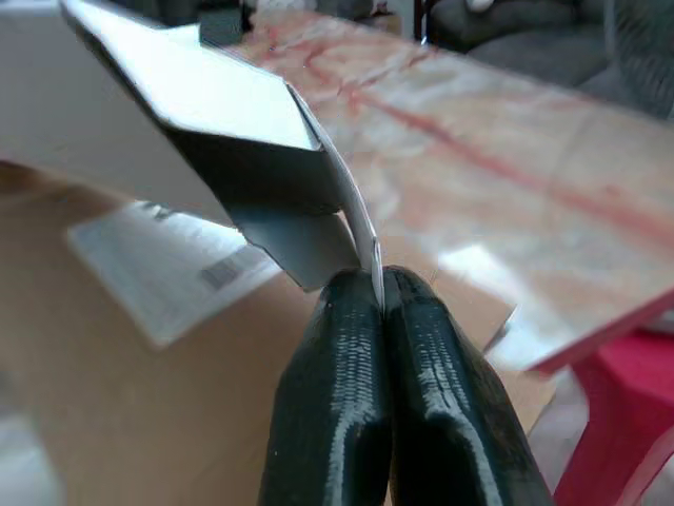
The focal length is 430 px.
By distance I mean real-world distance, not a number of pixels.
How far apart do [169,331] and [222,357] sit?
0.03m

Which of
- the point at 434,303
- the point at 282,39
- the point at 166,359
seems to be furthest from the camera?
the point at 282,39

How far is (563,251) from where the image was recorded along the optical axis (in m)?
0.20

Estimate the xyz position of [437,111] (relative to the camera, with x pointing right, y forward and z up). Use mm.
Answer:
(83, 356, 118)

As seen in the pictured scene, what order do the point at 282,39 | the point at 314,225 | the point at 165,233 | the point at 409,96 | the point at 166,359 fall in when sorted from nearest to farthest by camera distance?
1. the point at 314,225
2. the point at 166,359
3. the point at 165,233
4. the point at 409,96
5. the point at 282,39

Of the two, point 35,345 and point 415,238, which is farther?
point 415,238

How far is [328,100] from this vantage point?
39.8 cm

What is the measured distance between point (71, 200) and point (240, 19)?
51.8cm

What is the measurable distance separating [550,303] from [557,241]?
0.151 feet

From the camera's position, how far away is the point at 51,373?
14.8cm

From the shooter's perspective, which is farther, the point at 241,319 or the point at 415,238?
the point at 415,238

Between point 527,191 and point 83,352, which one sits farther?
point 527,191

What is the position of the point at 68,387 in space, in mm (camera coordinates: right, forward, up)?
(-90, 143, -45)

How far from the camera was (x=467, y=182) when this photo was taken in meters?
0.26

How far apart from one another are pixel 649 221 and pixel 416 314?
0.688ft

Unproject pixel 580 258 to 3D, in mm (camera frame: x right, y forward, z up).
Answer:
(113, 198, -3)

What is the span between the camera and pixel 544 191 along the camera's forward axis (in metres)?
0.25

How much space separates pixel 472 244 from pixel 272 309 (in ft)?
0.35

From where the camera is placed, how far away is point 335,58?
512 millimetres

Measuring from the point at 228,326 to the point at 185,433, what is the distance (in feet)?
0.14

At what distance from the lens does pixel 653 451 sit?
18.39 inches

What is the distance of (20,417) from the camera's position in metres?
0.14

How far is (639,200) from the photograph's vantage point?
0.23 m
